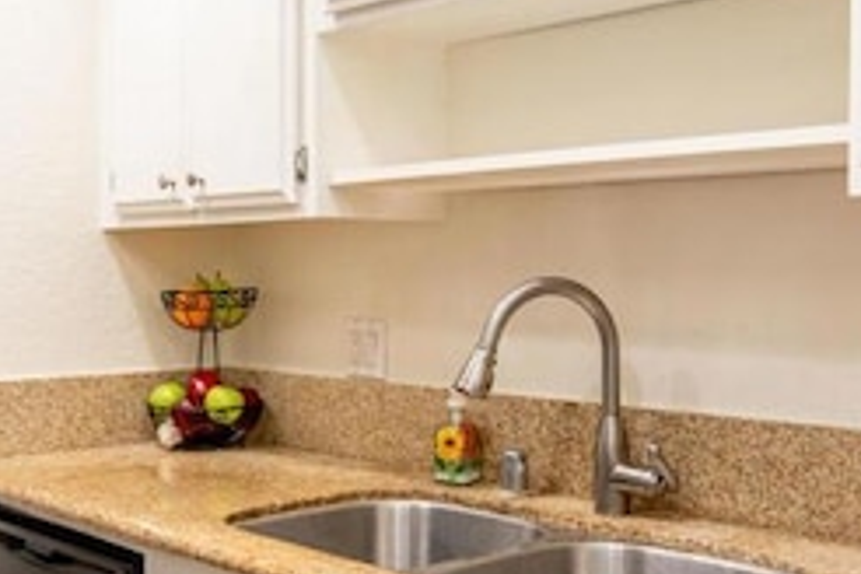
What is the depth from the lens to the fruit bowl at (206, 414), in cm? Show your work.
Opposite edges: (146, 409), (266, 409)
Physical size across the line of sight ≈ 24.5 cm
Apparent size = 266 - 146 = 120 px
Focal length ≈ 1190 px
Distance from the camera = focal length * physical size / apparent size = 1190 * 24.5 / 120 = 243.0 cm
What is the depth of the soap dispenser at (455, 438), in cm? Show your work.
Opposite edges: (455, 390), (455, 486)
Physical size across the line of sight ≈ 16.2 cm
Apparent size = 486 - 390 = 96 px
Distance from the camera = focal length * physical size / apparent size = 1190 * 16.2 / 96 = 200.8 cm
